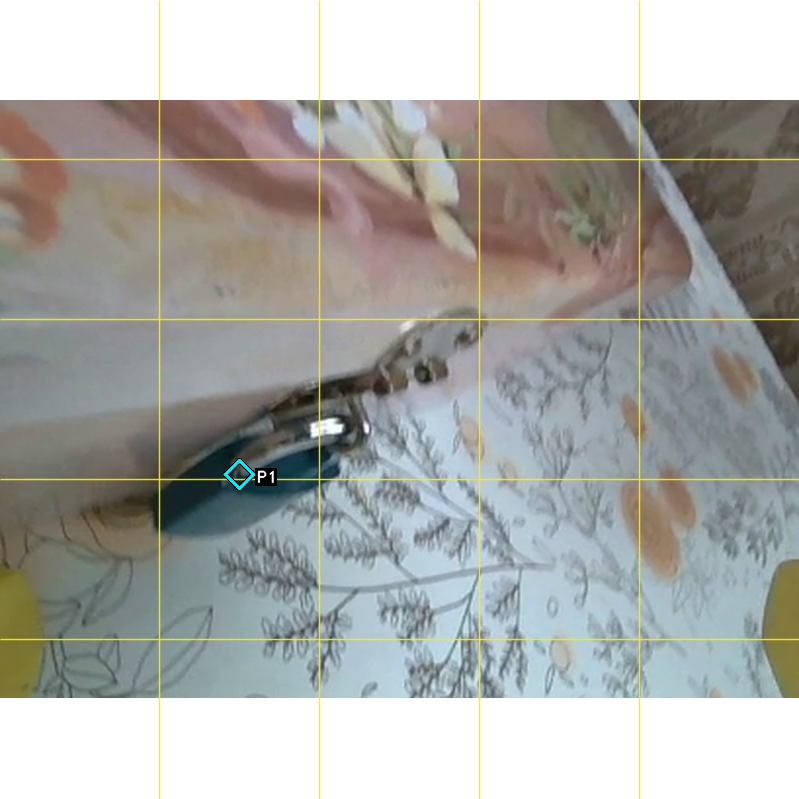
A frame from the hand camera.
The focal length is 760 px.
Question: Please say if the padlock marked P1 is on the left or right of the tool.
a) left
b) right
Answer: a) left

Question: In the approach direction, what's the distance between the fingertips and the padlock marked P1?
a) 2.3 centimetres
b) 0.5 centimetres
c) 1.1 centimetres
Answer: a) 2.3 centimetres

